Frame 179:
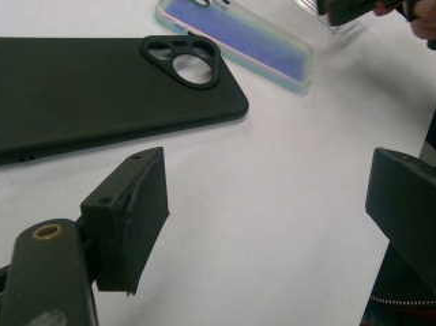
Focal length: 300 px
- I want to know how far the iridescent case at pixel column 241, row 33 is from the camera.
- About 11.0 inches
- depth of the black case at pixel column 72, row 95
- About 6.6 inches
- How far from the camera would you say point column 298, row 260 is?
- About 7.0 inches
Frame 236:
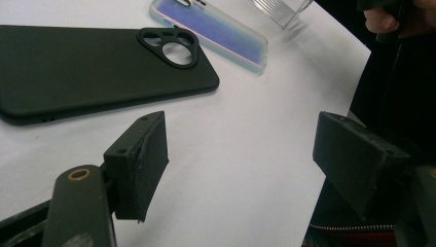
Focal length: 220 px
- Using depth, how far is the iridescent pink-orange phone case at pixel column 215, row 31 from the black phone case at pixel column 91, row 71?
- About 6.4 inches
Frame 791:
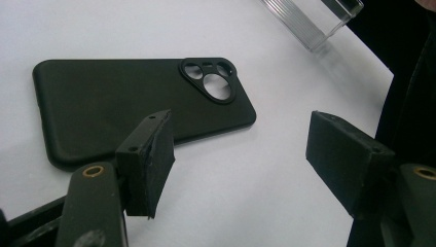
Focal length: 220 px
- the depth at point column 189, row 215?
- About 6.0 inches
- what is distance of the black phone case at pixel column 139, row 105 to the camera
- About 6.4 inches
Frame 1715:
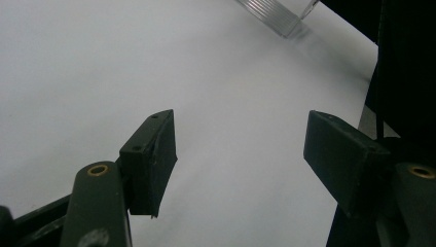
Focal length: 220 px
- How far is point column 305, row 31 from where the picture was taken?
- About 15.1 inches
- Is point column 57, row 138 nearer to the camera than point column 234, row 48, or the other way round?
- Point column 57, row 138
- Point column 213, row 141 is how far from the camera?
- About 8.0 inches
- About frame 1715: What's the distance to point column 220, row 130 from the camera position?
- About 8.4 inches
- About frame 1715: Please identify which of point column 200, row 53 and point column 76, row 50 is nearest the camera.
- Point column 76, row 50
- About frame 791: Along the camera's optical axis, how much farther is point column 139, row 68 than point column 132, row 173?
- About 4.1 inches
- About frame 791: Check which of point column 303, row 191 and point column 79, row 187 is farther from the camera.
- Point column 303, row 191
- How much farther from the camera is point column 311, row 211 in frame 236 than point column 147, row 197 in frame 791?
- 4.9 inches
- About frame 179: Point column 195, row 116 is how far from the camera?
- About 7.6 inches
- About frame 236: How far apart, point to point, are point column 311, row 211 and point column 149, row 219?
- About 5.5 inches
